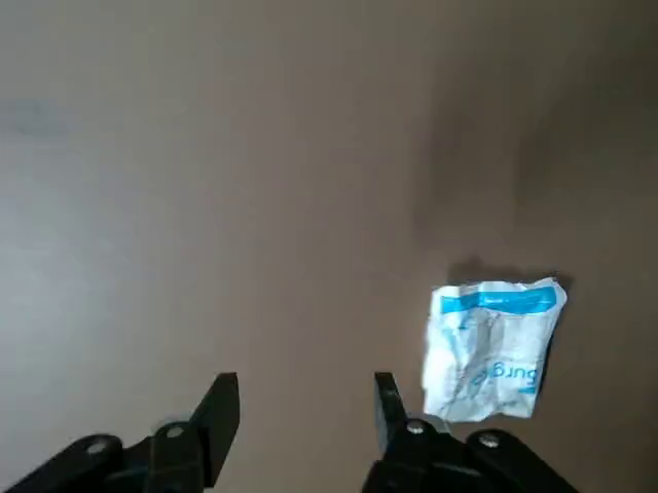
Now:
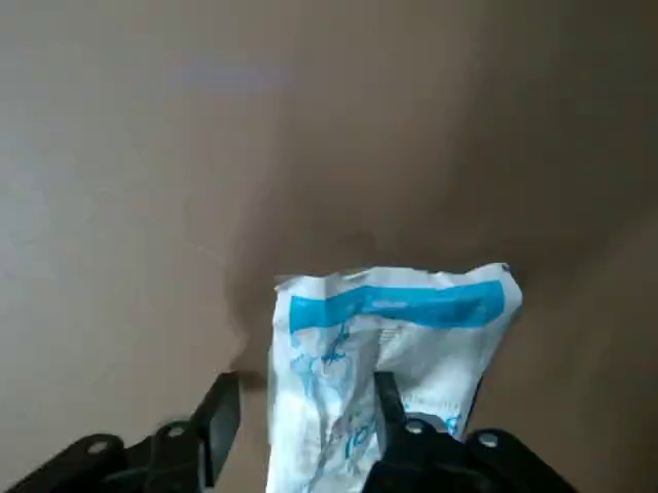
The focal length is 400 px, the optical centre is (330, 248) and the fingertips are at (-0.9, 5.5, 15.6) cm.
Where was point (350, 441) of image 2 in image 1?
[471, 382]
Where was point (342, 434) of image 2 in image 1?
[468, 376]
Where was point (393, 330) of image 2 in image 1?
[495, 316]
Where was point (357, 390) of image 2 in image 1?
[477, 349]
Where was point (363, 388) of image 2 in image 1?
[480, 348]
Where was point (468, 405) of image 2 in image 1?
[542, 359]
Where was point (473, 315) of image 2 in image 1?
[539, 306]
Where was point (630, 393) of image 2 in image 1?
out of view
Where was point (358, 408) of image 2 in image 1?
[477, 361]
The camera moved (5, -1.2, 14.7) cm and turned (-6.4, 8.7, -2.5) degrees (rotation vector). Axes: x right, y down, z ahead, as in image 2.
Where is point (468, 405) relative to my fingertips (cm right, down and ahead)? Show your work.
Same point in image 1: (542, 359)
Lens distortion: small
Without the rotation = (542, 359) rotated by (6.4, -8.7, 2.5) degrees = (462, 314)
Parallax in y = 314 - 405 = -91 px
Pixels from centre = 314 - 248 = 66 px
Depth = (focal length * move down - pixels from centre * move ahead) / parallax = (400 * (-1.2) - 66 * 14.7) / (-91) = (-480 - 970.2) / (-91) = -1450.2 / (-91) = 15.9 cm
Right of the camera = (x - centre x) * depth / focal length = (468 - 330) * 15.9 / 400 = 5.5 cm
Down from the camera = (y - centre y) * depth / focal length = (405 - 248) * 15.9 / 400 = 6.2 cm
Offset = (right, down, depth) - fingertips = (5.5, 6.2, 15.9) - (-0.9, 5.5, 15.6) = (6.4, 0.7, 0.3) cm
Between the fingers? no
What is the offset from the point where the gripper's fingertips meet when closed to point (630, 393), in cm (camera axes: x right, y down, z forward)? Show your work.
Same point in image 1: out of view, so can't triangulate
Depth by eye: about 20.4 cm
Right of the camera: about 15.5 cm
Down from the camera: about 7.5 cm
Offset = (right, down, depth) - fingertips = (15.5, 7.5, 20.4) - (-0.9, 5.5, 15.6) = (16.4, 2.0, 4.8) cm
Between the fingers? no
